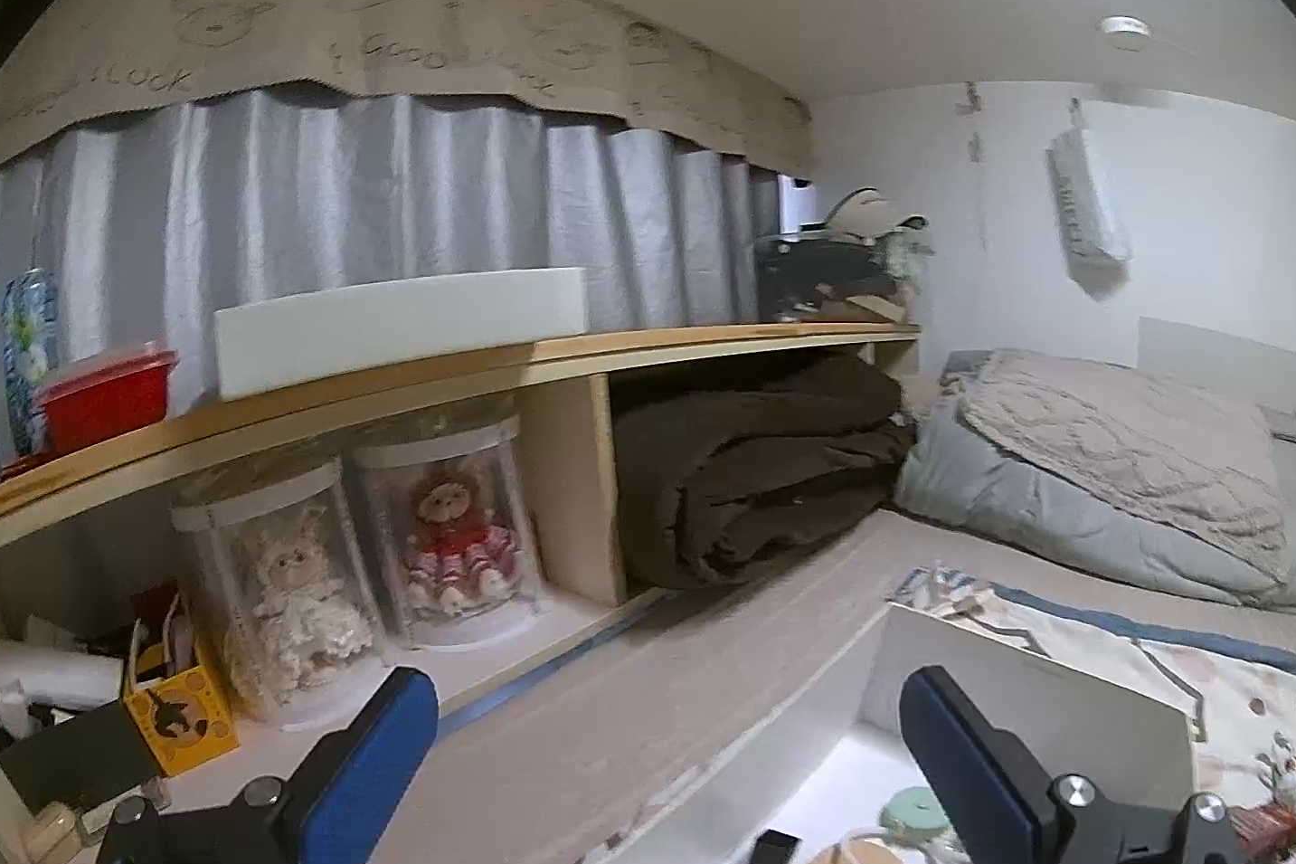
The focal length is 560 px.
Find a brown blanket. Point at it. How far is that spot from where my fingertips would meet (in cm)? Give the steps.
Where the fingertips would meet: at (662, 659), depth ≈ 13.1 cm
Brown blanket: at (732, 483), depth ≈ 55.5 cm
Forward = object depth − fingertip depth = 55.5 − 13.1 = 42.4 cm
Right of the fingertips ≈ 6.9 cm
Down from the fingertips ≈ -6.6 cm
Straight-line distance = √(forward² + right² + down²) = √(42.4² + 6.9² + (-6.6)²) = 43.5 cm
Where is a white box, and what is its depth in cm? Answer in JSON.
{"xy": [350, 327], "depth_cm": 27.3}
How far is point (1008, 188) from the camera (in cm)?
92.5
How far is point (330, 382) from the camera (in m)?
0.323
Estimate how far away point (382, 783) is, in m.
0.082
